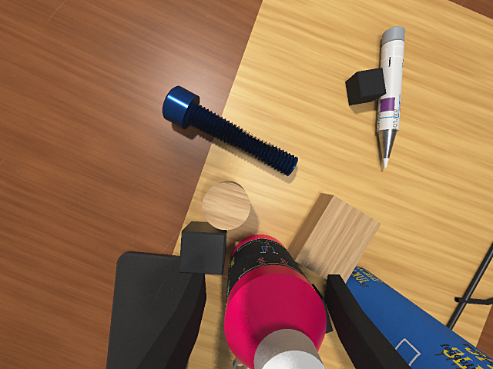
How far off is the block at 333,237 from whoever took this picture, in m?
It's about 0.192m away.
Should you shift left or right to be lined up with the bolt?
Left, judging by the image.
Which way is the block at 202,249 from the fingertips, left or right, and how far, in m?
Around 0.047m left.
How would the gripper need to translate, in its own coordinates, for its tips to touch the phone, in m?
Go 0.108m left, 0.061m down and 0.041m forward.
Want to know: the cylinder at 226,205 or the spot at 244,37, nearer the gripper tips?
Pretty sure it's the cylinder at 226,205.
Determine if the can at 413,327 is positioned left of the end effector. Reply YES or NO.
NO.
